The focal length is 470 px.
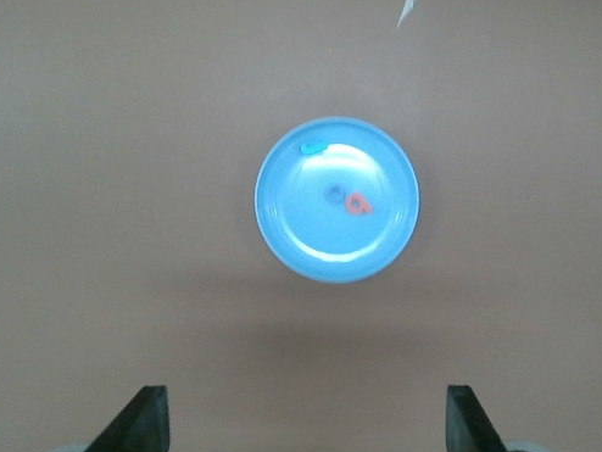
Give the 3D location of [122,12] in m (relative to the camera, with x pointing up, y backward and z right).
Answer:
(0.262, -0.590, -0.218)

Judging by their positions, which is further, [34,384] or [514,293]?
[34,384]

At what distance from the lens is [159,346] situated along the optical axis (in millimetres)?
630

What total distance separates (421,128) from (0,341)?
23.96 inches

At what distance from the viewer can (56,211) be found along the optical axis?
0.623m

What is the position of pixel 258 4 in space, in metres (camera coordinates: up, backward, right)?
(0.271, -0.576, -0.051)

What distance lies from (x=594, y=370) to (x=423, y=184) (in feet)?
1.093

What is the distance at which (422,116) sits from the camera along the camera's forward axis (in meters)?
0.574

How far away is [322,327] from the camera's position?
61.0 cm

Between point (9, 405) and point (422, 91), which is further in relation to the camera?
point (9, 405)

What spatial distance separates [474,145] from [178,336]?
450mm

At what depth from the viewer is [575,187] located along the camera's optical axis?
56.6 cm

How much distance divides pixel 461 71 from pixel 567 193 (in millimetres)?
204

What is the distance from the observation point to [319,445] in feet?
2.057

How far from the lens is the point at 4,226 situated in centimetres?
63.1

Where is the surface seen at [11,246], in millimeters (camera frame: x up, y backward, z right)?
(-26, -633, -369)

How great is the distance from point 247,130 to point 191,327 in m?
0.261

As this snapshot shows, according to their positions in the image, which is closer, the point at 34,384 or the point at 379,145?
the point at 379,145

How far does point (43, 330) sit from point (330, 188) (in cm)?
41.8

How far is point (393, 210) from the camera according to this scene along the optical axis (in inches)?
22.79

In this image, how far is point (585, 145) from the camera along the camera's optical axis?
560 millimetres
